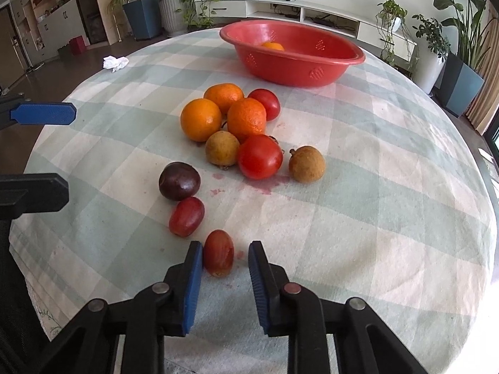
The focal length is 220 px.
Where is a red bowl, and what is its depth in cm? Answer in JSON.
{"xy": [295, 66], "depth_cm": 19.3}
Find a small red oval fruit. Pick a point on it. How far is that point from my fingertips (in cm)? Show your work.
Where the fingertips would meet: at (226, 252), depth ≈ 12.9 cm
Small red oval fruit: at (218, 253), depth ≈ 11.8 cm
Ahead = object depth - fingertip depth = 11.8 - 12.9 = -1.1 cm
Right of the fingertips ≈ -0.4 cm
Down from the fingertips ≈ -0.3 cm
Straight-line distance = √(ahead² + right² + down²) = √((-1.1)² + (-0.4)² + (-0.3)²) = 1.2 cm
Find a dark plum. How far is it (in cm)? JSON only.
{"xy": [179, 181], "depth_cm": 14.0}
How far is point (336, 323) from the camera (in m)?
0.063
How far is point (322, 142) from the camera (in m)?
0.181
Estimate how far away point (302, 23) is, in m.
1.338
